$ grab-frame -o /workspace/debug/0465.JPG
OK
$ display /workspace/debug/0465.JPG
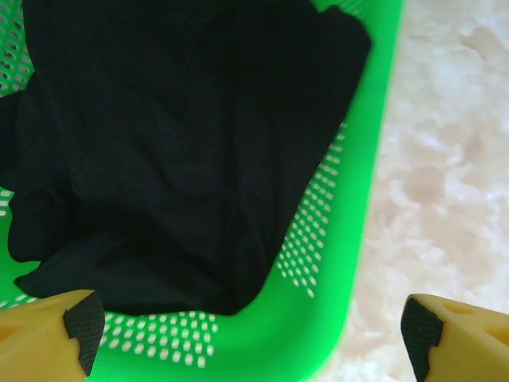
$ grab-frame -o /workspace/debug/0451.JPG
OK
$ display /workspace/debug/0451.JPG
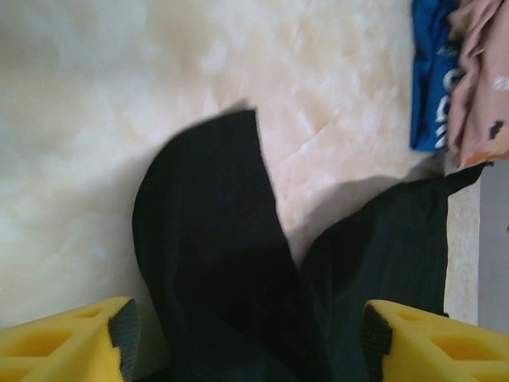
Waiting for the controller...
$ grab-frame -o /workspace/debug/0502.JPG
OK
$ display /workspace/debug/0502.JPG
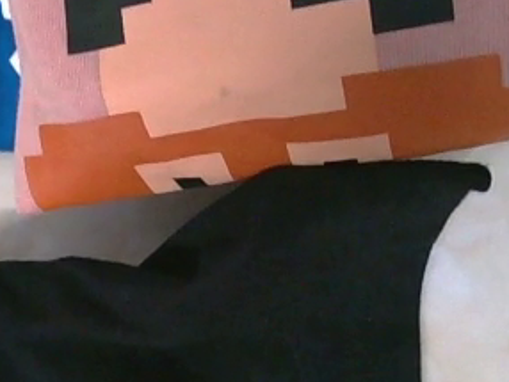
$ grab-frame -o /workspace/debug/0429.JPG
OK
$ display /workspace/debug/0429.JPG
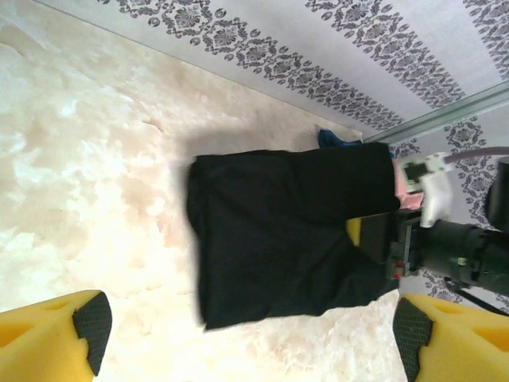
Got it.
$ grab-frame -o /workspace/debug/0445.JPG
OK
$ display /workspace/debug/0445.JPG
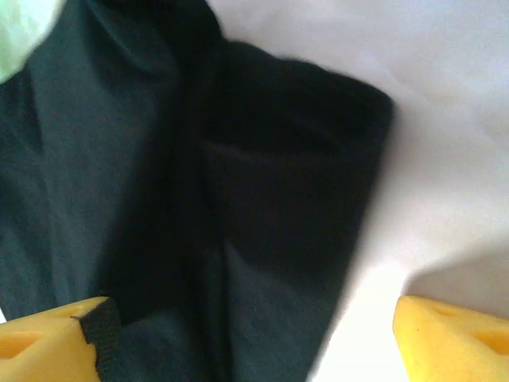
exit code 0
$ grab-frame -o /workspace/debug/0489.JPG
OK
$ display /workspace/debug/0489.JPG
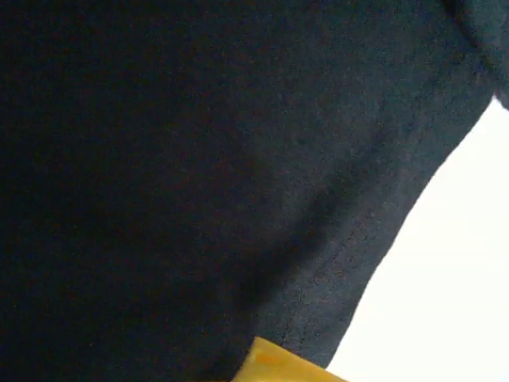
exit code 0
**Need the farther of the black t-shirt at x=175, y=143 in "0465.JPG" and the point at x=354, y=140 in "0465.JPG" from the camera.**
The black t-shirt at x=175, y=143 in "0465.JPG"

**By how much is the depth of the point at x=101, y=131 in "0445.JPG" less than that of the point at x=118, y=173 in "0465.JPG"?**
0.088 m

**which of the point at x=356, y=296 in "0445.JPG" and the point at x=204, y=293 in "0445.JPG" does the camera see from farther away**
The point at x=204, y=293 in "0445.JPG"

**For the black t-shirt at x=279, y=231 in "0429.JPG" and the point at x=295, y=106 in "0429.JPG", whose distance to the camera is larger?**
The point at x=295, y=106 in "0429.JPG"

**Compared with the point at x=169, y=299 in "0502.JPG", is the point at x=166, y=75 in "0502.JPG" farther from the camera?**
No

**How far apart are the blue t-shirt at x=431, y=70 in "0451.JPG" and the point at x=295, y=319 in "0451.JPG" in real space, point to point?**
About 0.324 m

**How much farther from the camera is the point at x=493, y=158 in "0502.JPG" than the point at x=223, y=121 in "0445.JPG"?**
0.093 m

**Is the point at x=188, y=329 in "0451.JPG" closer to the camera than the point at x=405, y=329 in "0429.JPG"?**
No

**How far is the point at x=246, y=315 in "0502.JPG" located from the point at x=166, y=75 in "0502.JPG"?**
About 0.078 m

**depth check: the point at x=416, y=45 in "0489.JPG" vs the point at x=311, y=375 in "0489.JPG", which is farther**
The point at x=416, y=45 in "0489.JPG"

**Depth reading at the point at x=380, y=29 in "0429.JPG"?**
About 0.452 m

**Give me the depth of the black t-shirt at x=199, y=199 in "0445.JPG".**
About 0.119 m

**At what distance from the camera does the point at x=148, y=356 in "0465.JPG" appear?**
About 0.172 m

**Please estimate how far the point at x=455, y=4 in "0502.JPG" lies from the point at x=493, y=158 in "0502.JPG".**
About 0.091 m

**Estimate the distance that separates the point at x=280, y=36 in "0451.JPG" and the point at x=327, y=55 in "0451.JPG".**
About 0.056 m

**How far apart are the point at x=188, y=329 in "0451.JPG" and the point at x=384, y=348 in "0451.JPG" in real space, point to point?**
About 0.087 m

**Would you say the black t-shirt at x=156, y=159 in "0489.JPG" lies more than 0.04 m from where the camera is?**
Yes

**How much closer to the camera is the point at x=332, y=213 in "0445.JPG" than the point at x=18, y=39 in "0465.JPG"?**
0.118 m

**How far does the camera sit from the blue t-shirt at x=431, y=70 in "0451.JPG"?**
About 0.371 m

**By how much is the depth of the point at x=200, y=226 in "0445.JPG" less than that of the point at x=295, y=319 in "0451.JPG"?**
0.089 m

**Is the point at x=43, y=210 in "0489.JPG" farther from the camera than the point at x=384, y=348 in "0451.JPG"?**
No

